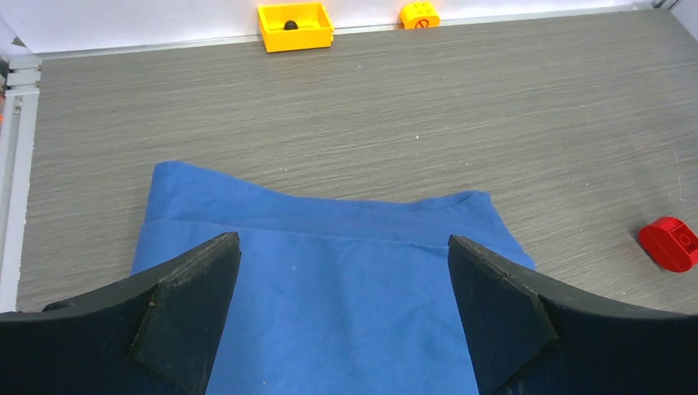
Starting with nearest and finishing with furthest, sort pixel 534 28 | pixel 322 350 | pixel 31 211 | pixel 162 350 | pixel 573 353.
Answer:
1. pixel 573 353
2. pixel 162 350
3. pixel 322 350
4. pixel 31 211
5. pixel 534 28

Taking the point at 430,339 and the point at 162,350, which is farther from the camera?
the point at 430,339

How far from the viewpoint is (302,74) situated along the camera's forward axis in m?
0.510

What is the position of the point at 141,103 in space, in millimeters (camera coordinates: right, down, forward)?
(-268, -125, 456)

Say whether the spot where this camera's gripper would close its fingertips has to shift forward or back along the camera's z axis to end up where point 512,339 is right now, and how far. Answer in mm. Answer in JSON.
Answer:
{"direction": "back", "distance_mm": 56}

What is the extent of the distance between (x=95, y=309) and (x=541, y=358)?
0.315 ft

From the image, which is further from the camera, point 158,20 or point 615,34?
point 615,34

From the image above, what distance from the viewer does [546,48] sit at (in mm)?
610

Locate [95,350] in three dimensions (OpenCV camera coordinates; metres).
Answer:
(-0.047, 0.028, 0.065)

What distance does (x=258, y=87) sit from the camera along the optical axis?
1.607ft

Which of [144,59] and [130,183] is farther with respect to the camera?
[144,59]

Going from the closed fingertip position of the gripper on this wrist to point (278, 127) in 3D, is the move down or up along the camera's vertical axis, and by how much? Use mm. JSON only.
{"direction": "up", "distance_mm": 112}

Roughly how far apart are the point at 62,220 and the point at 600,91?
2.543 feet

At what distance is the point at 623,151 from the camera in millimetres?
525

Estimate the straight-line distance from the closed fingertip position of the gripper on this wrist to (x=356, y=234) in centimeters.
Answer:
17.4

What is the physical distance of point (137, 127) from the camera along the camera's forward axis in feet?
1.441

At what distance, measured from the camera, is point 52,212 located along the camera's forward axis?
14.98 inches

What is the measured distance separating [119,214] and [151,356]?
1.207ft

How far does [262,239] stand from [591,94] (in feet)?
1.891

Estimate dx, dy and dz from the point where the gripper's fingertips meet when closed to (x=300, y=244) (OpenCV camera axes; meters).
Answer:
(-0.039, 0.021, 0.158)

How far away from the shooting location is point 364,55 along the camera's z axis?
543 millimetres

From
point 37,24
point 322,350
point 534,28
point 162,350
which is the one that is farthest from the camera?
point 534,28

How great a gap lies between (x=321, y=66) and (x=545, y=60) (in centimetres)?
38.1

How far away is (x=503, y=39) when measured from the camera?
0.605 meters

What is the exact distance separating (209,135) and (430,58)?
13.97 inches

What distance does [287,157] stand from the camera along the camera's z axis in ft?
1.463

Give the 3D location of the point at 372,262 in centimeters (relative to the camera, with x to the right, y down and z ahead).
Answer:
(2.1, 5.6, 31.4)
